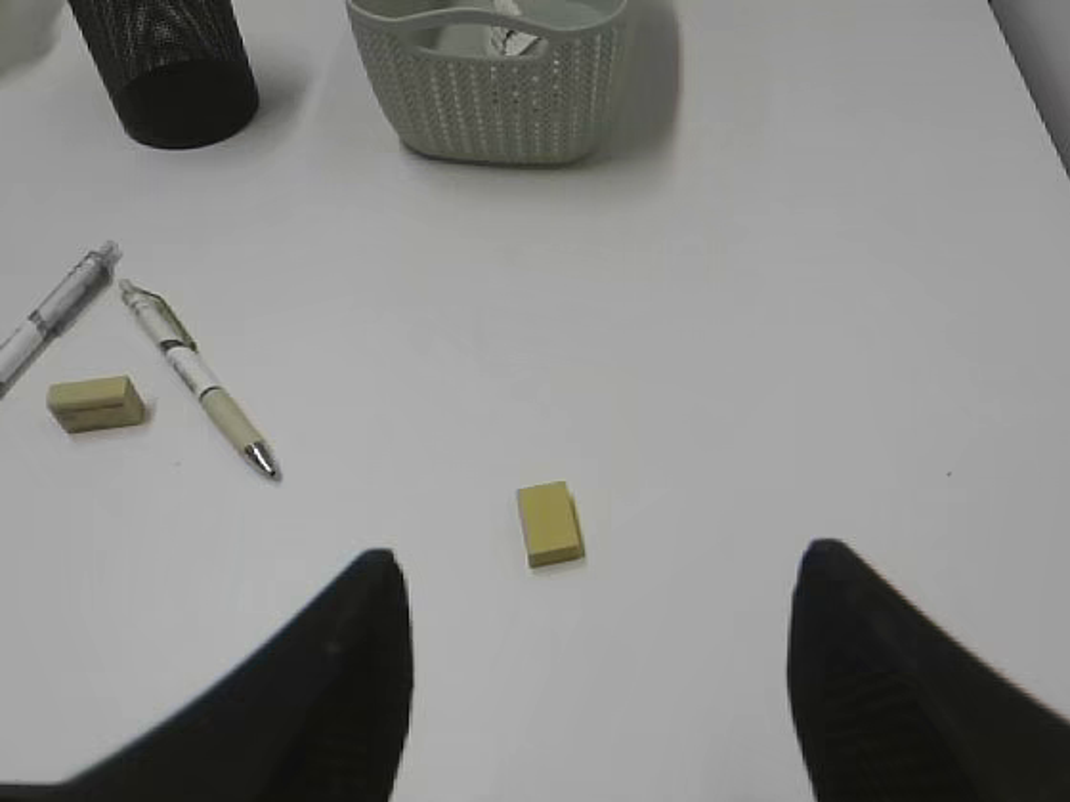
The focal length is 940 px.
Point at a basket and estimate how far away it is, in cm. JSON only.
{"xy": [507, 86], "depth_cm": 47.7}
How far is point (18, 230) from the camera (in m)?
0.488
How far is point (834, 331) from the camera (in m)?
0.455
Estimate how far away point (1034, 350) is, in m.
0.450
